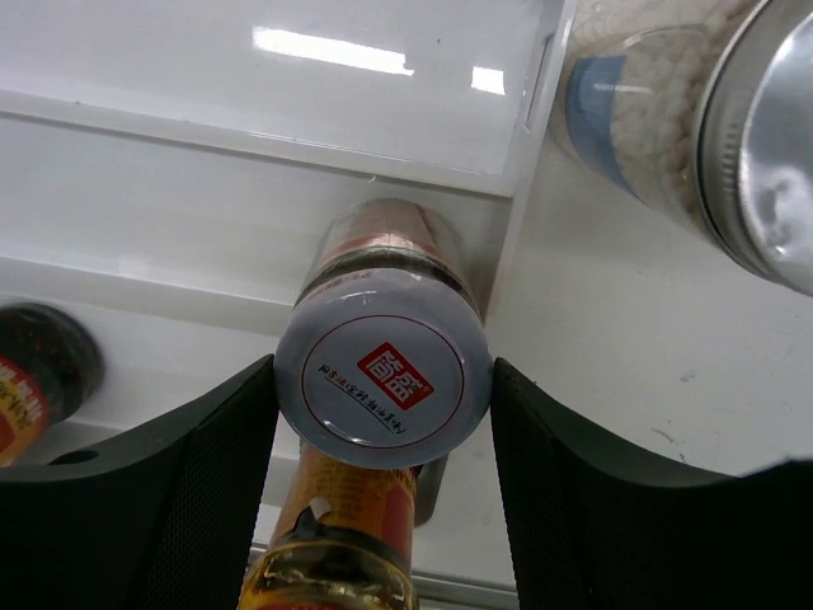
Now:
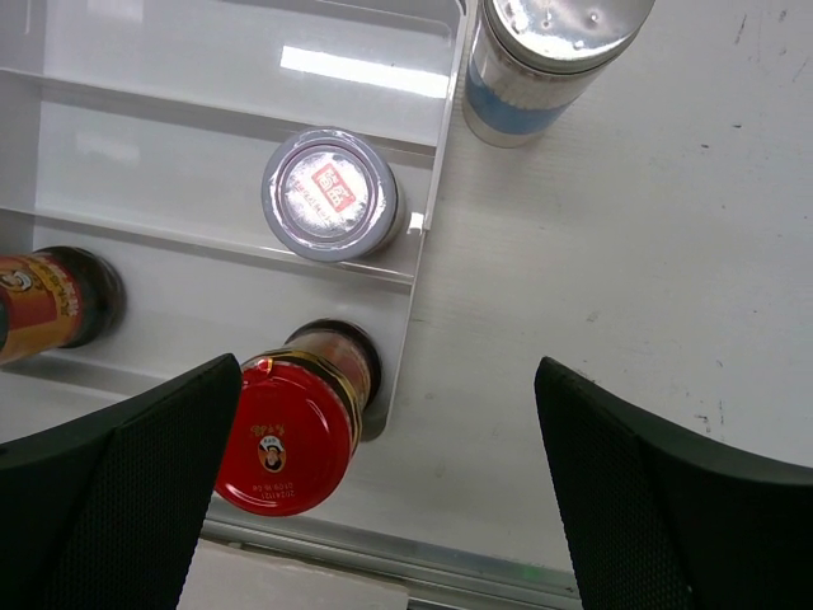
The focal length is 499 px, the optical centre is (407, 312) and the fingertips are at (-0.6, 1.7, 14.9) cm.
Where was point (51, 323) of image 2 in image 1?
[9, 444]
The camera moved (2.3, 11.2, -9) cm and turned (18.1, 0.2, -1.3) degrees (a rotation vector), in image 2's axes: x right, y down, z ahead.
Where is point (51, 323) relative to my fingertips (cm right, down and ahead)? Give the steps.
In image 1: (9, 444)
Lens distortion: small
Without the rotation = (9, 444) rotated by (-18.1, -0.2, 1.3) degrees = (-59, 624)
Shift in y = 624 - 323 = 301 px
Pixels from centre = 624 - 312 = 312 px
Depth = (focal length * move down - pixels from centre * move ahead) / shift = (499 * 11.2 - 312 * (-9)) / 301 = (5588.8 - (-2808)) / 301 = 8396.8 / 301 = 27.9 cm
Right of the camera: about -20.2 cm
Down from the camera: about 0.6 cm
From the fingertips = (right, down, depth) - fingertips = (-20.2, 0.6, 27.9) - (-0.6, 1.7, 14.9) = (-19.6, -1.1, 13.0) cm
Is that point where the fingertips would close? no
